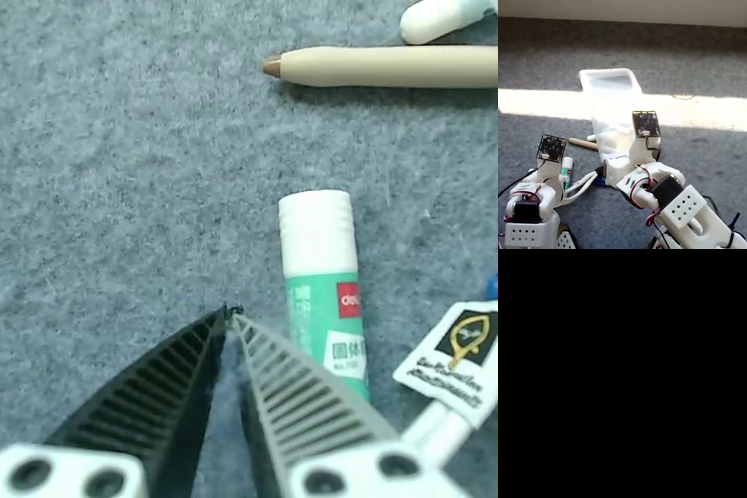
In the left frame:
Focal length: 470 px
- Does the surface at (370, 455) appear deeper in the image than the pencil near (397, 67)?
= no
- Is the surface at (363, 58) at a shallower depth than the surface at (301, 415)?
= no
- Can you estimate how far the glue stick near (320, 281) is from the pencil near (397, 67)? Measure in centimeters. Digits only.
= 6.4
